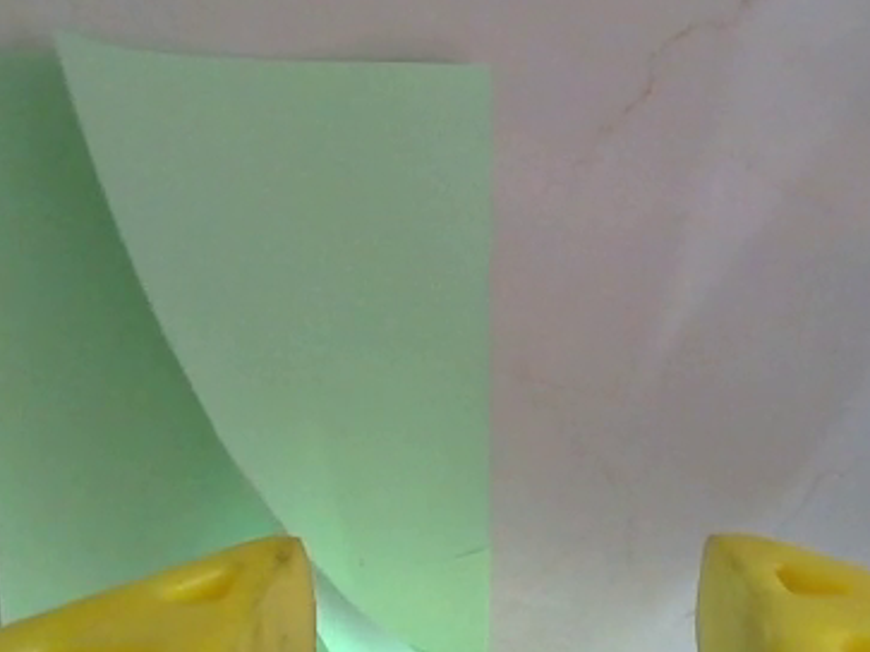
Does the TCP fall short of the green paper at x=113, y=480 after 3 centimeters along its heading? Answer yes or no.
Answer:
Yes.
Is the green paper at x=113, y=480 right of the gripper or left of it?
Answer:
left
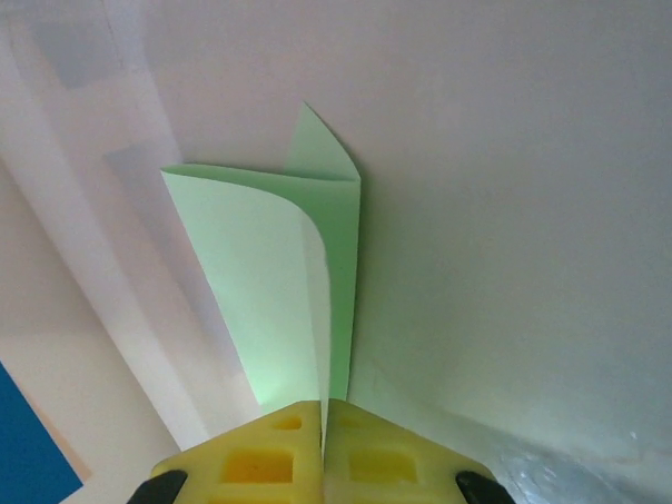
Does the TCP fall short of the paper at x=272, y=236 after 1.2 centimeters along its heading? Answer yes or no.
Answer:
Yes.
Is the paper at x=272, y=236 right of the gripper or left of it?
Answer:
left
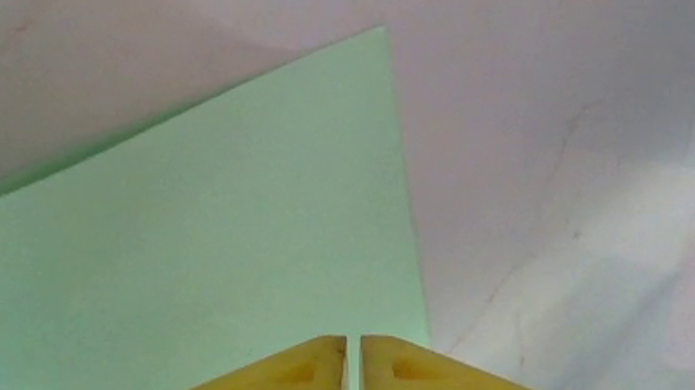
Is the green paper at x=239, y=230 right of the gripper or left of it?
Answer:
left
